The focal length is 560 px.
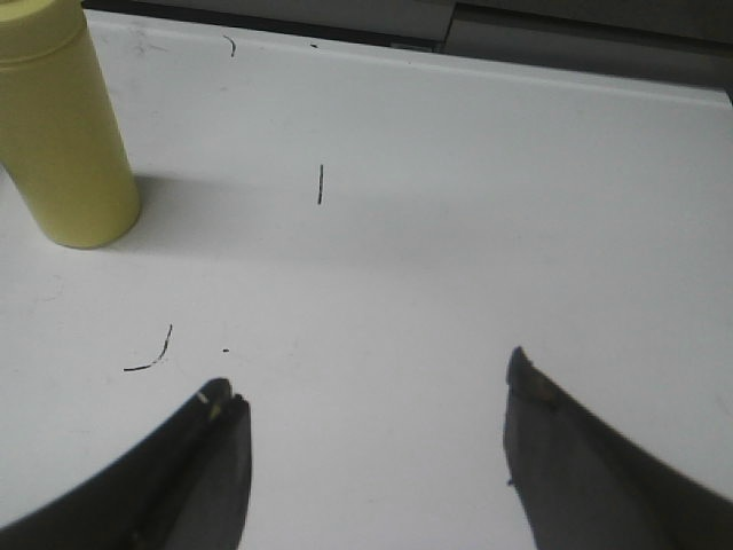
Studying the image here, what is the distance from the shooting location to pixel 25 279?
1.142ft

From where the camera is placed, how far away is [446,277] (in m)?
0.394

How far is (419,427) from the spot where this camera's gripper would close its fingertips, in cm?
22.9

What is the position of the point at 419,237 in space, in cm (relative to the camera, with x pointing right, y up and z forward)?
(4.1, 1.7, 41.0)

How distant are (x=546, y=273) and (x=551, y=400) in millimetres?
329

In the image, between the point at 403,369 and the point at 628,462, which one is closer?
the point at 628,462

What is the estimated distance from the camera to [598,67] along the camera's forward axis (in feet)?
1.773

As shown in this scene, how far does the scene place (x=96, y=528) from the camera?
65 millimetres

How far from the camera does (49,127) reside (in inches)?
10.95

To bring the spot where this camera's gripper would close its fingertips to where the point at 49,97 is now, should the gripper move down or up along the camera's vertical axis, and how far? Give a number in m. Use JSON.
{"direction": "up", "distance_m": 0.108}

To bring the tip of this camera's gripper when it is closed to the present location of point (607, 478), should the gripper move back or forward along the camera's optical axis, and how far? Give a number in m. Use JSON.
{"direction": "back", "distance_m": 0.043}

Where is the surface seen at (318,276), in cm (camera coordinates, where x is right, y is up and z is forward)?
(-3.0, -1.0, 38.0)

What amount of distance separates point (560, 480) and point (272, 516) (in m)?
0.245

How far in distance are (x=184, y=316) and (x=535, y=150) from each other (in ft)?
1.021

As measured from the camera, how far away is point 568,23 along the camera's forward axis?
50.3 cm

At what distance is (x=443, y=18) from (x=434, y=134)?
0.375 feet

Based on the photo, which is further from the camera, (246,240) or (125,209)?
(246,240)

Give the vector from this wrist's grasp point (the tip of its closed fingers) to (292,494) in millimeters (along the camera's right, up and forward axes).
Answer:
(-41, -93, 188)

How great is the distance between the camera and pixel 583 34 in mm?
512

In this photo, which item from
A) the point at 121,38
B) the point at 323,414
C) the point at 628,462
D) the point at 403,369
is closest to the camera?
the point at 628,462

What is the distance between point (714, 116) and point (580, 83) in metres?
0.132

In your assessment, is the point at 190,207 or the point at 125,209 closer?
the point at 125,209

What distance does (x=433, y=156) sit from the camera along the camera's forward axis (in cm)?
45.5

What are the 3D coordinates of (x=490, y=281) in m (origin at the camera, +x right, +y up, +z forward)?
(0.090, -0.014, 0.397)

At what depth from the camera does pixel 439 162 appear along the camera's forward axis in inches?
17.84

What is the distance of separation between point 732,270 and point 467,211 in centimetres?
20.7

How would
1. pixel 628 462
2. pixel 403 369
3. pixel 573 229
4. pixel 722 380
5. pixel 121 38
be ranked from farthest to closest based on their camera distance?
pixel 121 38 > pixel 573 229 > pixel 722 380 > pixel 403 369 > pixel 628 462
